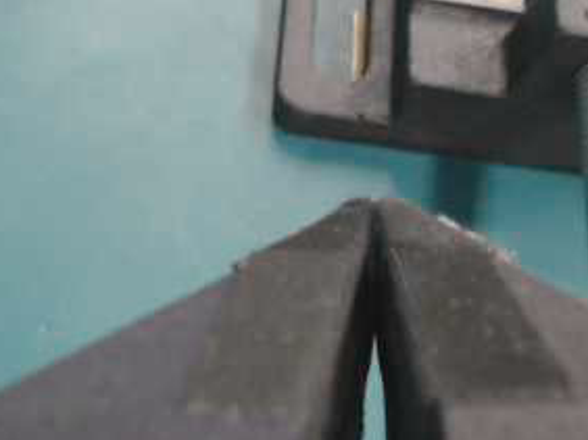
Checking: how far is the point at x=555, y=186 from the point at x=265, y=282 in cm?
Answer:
The distance is about 27.0 cm.
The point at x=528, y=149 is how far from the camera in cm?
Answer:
About 36.7 cm from the camera.
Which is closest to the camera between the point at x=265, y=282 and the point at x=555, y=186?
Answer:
The point at x=265, y=282 is closer to the camera.
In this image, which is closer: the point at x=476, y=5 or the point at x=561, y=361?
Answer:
The point at x=561, y=361 is closest.
